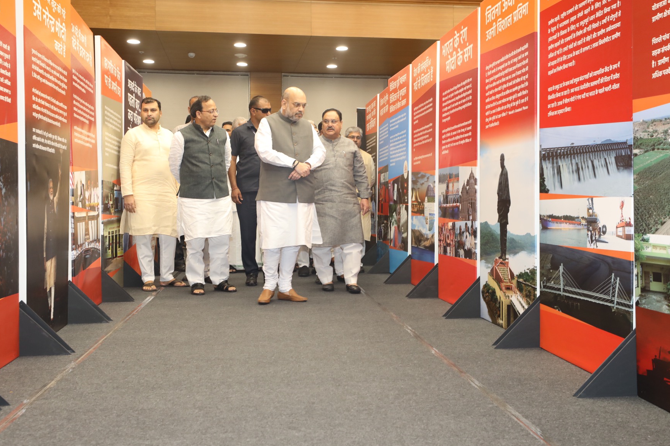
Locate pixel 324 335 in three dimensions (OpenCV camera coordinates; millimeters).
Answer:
(-60, 617, 3009)

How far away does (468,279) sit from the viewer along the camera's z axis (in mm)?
3645

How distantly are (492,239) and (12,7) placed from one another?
107 inches

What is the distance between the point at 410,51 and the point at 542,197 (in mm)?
6784

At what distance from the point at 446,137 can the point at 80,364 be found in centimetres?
279

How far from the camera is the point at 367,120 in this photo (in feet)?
23.5

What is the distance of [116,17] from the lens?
770 cm

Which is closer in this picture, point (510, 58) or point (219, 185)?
point (510, 58)

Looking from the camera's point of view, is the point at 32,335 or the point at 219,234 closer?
the point at 32,335

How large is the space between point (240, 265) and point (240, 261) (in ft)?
0.17

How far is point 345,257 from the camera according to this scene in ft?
15.3

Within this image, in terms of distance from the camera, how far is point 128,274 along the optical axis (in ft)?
16.4

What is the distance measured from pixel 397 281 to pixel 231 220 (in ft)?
5.19

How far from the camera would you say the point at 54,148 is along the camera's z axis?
296 centimetres

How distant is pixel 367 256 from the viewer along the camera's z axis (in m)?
6.87

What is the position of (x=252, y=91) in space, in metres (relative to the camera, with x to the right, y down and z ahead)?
(-1.50, -2.39, 9.94)

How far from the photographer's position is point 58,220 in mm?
3071

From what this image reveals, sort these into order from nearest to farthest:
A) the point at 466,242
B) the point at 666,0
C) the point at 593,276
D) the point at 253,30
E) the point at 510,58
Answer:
the point at 666,0 → the point at 593,276 → the point at 510,58 → the point at 466,242 → the point at 253,30

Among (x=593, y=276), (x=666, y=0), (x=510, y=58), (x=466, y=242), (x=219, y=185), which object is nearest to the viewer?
(x=666, y=0)

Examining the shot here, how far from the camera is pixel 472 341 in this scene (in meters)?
2.84

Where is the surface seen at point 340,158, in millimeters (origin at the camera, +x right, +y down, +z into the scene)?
(44, -547, 4611)

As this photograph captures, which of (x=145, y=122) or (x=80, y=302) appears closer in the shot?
(x=80, y=302)

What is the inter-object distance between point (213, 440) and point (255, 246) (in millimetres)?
3589
